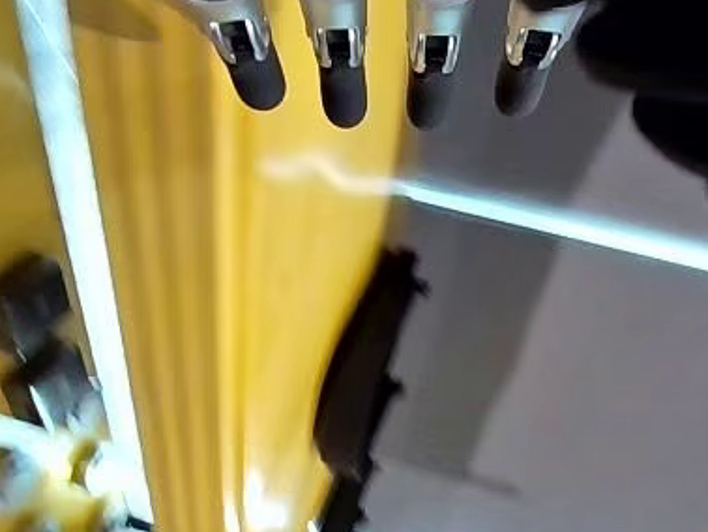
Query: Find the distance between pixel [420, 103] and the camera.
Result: ~20.6 cm
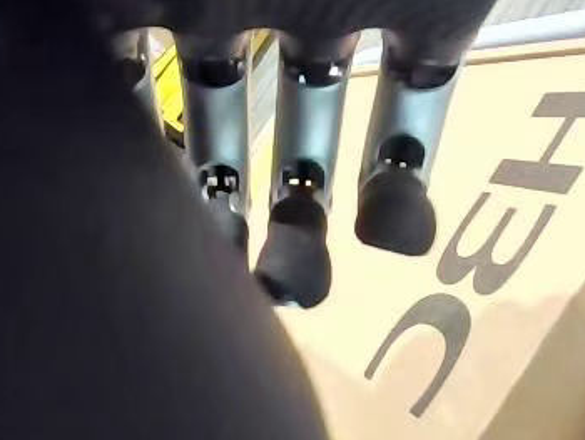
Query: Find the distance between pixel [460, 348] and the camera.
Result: ~23.8 cm
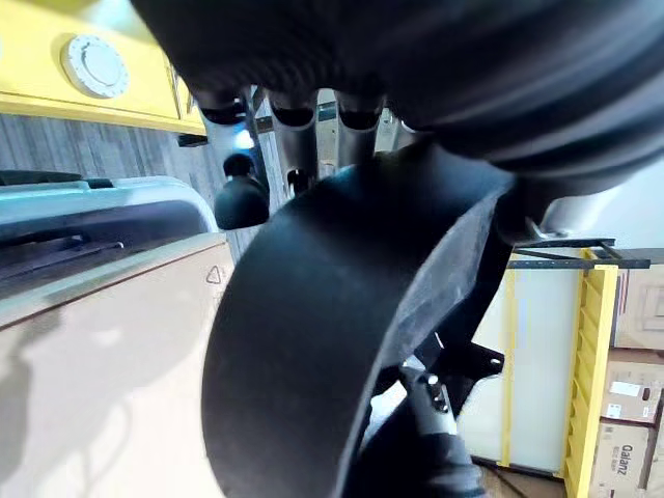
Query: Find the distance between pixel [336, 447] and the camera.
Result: ~8.1 cm
